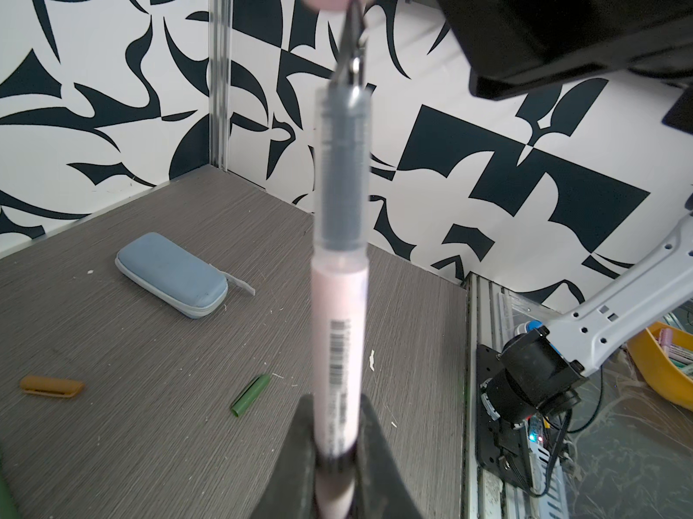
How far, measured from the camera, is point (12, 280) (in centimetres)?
38.4

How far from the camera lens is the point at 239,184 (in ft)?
2.361

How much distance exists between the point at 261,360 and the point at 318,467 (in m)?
0.376

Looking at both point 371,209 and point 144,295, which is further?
point 371,209

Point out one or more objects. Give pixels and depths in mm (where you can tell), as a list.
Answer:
- orange-brown cap (52, 386): 308 mm
- yellow tray (676, 376)
- pale blue zip case (173, 273): 425 mm
- green cap (251, 395): 369 mm
- white-pink pen (340, 292)

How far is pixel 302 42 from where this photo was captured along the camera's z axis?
58.9 centimetres

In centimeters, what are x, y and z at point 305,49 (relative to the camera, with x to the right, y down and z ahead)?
(-8.8, -41.8, 59.5)

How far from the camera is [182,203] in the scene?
0.603m

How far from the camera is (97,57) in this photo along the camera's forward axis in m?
0.445

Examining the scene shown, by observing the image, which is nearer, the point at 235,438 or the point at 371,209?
the point at 235,438

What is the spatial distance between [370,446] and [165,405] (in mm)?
373

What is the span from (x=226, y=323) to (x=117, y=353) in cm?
13.7

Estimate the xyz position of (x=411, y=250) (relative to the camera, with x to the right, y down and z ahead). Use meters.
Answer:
(0.164, -0.023, 0.748)

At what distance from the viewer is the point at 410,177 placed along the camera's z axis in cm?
65.6

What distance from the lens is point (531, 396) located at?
1.296 feet

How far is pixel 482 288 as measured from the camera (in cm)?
69.1

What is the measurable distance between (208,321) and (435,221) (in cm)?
52.1

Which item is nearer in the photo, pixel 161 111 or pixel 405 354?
pixel 405 354
